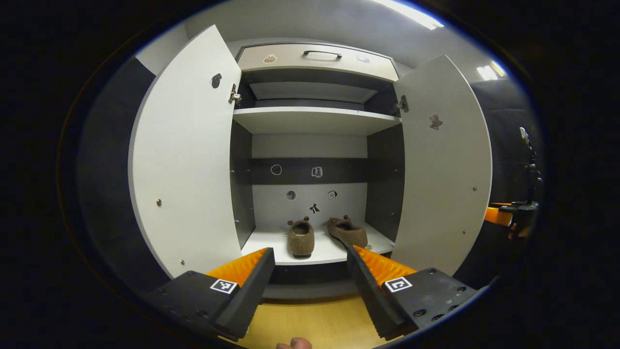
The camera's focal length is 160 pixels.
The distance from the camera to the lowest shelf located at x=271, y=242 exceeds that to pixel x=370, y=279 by 395 mm.
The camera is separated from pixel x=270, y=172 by 612 mm.
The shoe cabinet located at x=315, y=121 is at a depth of 453 mm.
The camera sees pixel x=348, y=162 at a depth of 653 mm.
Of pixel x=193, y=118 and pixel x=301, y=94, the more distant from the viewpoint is pixel x=301, y=94.
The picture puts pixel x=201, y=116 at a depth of 192 mm.
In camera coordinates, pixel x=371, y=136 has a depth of 599 mm.
